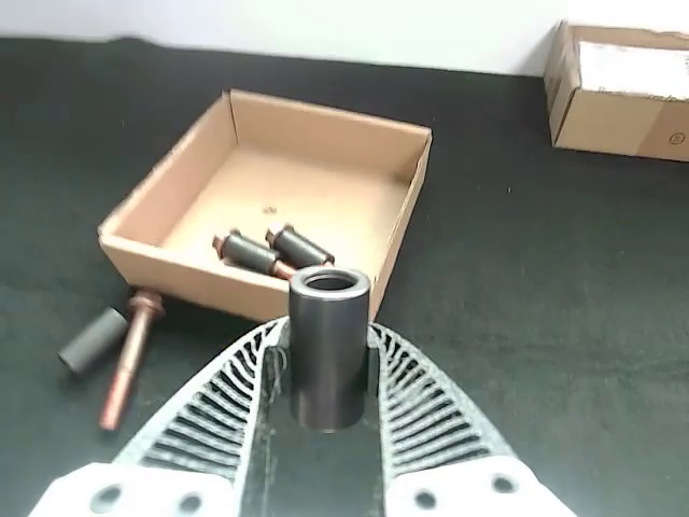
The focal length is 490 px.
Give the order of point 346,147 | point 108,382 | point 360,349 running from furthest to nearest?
point 346,147
point 108,382
point 360,349

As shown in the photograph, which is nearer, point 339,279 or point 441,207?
point 339,279

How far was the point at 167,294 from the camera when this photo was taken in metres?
0.295

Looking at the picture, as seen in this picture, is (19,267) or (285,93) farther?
(285,93)

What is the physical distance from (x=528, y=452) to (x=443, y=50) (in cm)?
35.2

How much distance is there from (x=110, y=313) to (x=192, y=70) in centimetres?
29.2

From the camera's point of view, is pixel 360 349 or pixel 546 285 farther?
pixel 546 285

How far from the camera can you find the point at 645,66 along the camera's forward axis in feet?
1.241

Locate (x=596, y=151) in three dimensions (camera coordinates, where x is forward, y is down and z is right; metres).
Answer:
(0.384, -0.077, 0.201)

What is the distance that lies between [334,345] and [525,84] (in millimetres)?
422

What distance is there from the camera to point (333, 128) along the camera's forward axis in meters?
0.351

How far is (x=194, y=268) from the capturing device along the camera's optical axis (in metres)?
0.261

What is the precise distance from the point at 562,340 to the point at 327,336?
207 millimetres

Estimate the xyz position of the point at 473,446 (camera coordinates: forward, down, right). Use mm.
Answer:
(84, 33, 23)

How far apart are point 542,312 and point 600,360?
3.9 cm

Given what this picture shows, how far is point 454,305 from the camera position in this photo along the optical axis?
29.2 centimetres

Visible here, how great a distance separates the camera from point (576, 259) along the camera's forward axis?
0.313 metres

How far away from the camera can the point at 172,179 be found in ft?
1.055

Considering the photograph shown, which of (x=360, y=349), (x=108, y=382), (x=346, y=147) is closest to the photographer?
(x=360, y=349)

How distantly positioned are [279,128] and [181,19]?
0.631 feet

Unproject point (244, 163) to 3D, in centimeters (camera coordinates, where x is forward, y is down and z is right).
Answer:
(38.1, -6.8, -7.4)

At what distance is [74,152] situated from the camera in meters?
0.394

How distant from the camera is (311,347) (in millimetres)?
113
